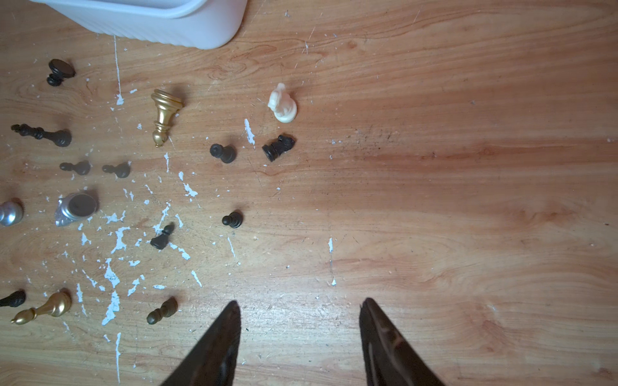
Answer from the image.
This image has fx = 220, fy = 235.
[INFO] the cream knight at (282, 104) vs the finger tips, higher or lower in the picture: higher
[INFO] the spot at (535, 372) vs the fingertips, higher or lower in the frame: lower
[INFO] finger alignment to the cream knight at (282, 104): 2.0 cm left, 6.3 cm up
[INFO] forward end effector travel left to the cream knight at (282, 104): 15.2 cm
